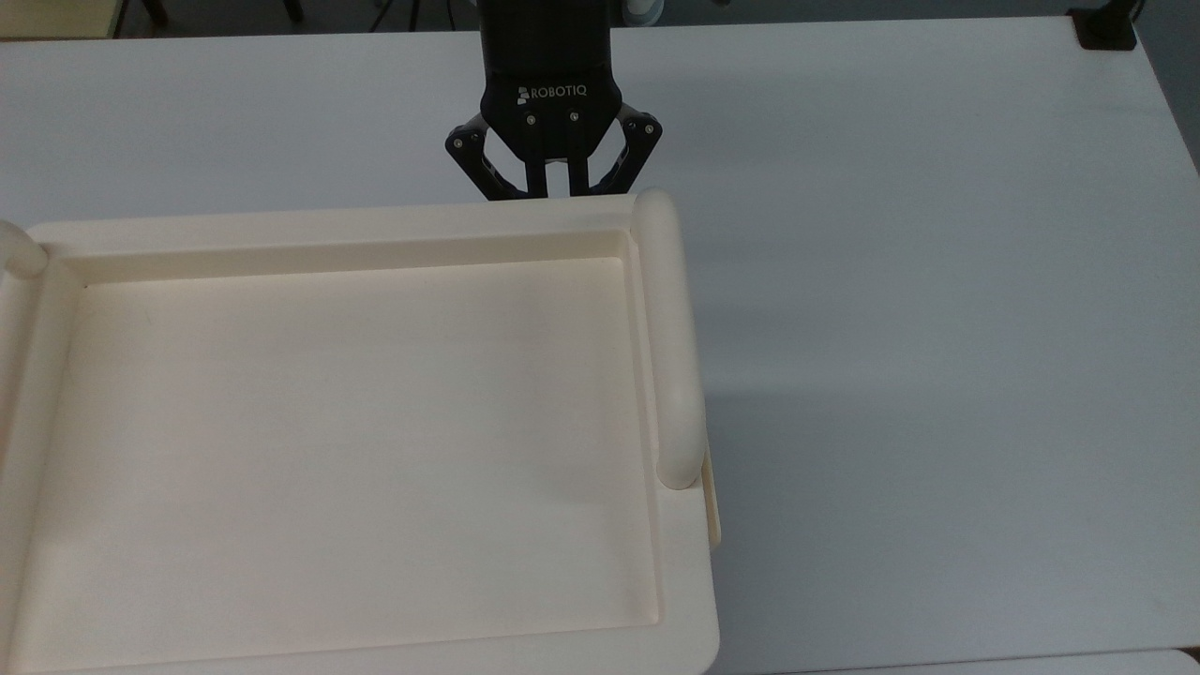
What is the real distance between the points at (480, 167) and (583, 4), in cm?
11.2
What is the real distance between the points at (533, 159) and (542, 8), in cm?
8.7
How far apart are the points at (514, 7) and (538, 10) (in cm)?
1.4
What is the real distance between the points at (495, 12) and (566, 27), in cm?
4.0
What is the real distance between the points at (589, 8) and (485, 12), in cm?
5.8
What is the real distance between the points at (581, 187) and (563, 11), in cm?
10.4
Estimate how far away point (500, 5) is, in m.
0.45
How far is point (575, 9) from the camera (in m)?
0.45
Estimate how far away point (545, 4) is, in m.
0.44
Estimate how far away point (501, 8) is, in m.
0.45
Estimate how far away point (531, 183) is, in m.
0.50
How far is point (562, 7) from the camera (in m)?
0.45
